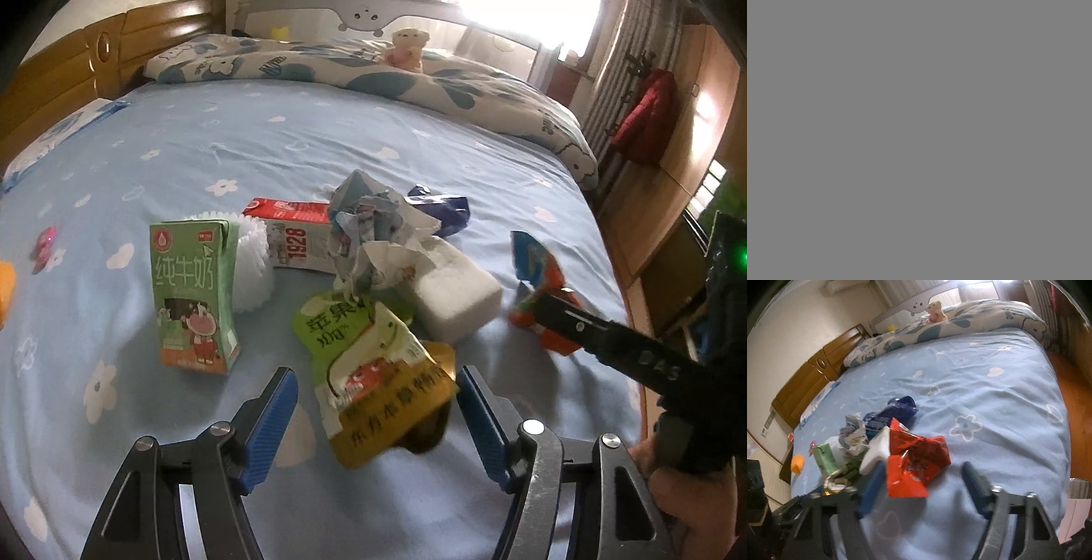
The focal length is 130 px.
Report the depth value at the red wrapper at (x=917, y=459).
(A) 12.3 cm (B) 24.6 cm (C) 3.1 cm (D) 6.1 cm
A
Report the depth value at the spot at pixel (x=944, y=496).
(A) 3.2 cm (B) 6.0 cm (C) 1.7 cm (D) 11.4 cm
D
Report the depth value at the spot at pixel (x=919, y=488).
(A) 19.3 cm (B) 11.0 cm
B
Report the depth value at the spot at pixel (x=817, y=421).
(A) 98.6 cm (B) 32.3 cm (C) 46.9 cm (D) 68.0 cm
D
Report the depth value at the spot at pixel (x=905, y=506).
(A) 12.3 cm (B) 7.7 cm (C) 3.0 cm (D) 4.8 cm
A
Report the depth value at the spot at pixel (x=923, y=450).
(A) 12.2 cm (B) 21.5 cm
A
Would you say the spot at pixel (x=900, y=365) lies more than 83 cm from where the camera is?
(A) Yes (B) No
B
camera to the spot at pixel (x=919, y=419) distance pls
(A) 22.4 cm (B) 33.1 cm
A
